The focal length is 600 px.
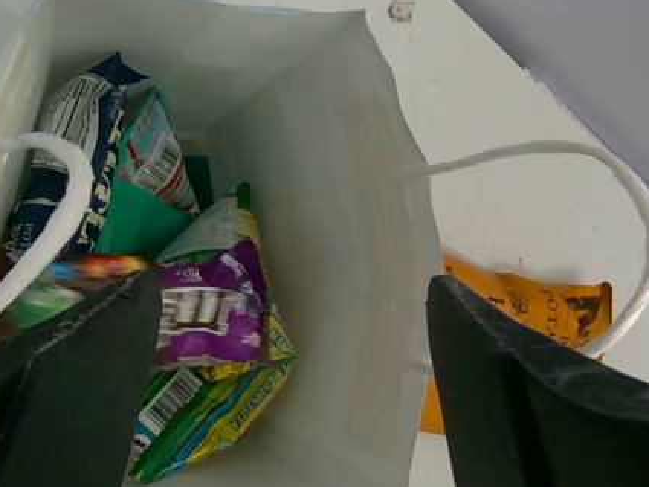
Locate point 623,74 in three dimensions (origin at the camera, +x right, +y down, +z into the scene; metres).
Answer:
(0.281, -0.159, 0.558)

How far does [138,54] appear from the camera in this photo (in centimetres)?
27.1

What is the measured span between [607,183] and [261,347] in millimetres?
515

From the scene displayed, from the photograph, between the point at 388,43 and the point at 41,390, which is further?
the point at 388,43

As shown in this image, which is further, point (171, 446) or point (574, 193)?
point (574, 193)

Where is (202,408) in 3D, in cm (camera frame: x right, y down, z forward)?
(-6.0, 8.1, 29.5)

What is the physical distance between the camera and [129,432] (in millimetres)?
130

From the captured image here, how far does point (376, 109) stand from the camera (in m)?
0.24

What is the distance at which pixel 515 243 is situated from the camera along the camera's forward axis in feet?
1.95

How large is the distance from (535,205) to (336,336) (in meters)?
0.40

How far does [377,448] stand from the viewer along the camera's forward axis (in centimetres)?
23.5

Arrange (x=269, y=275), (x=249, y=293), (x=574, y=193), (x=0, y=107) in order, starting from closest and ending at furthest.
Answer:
(x=0, y=107), (x=249, y=293), (x=269, y=275), (x=574, y=193)

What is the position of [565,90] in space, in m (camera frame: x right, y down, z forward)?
(0.251, -0.159, 0.620)

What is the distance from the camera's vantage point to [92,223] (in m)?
0.28

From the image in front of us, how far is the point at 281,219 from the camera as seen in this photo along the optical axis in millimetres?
321

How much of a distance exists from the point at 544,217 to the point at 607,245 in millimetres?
92

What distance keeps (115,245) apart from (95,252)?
29mm

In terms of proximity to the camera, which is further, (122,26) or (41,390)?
(122,26)

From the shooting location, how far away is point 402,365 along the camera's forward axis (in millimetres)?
232

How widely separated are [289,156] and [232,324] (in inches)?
3.69

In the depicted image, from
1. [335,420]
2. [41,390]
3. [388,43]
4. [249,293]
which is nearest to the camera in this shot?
[41,390]

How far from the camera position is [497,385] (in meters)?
0.10

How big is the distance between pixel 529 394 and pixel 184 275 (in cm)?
21.3
